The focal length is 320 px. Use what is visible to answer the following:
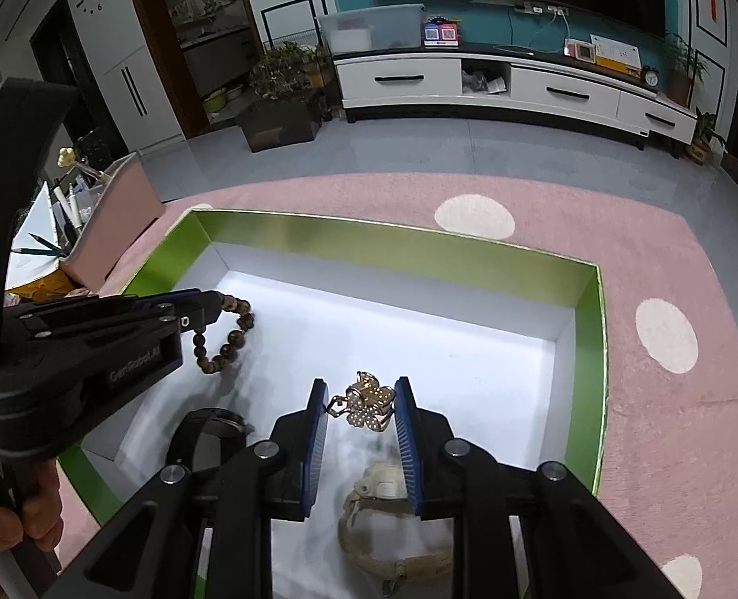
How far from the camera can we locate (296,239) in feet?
0.665

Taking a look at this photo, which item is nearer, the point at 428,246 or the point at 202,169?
the point at 428,246

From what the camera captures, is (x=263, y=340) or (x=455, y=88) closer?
(x=263, y=340)

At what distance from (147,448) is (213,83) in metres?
3.262

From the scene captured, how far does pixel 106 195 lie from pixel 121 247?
77mm

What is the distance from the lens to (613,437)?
0.139 meters

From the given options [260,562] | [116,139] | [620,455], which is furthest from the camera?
[116,139]

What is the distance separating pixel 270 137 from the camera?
1458 mm

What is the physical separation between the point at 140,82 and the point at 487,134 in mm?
2522

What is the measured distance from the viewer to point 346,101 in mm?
1430

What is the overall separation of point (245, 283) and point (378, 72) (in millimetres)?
1477

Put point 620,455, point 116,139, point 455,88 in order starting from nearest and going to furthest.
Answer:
point 620,455 → point 455,88 → point 116,139

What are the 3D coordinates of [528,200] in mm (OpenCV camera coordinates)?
(154, -95, 275)

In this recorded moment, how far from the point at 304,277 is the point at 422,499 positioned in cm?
19.2

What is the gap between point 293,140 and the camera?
147.0cm

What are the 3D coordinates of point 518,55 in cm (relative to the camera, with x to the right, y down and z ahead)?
(68.8, -112.1, 104.2)

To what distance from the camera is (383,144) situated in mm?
1326

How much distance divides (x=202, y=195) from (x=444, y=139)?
47.99 inches

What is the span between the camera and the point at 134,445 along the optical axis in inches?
6.96

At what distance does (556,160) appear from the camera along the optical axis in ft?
3.673

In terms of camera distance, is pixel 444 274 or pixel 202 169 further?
pixel 202 169

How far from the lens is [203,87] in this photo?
217.2cm

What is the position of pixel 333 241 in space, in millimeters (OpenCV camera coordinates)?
(-21, -35, 191)
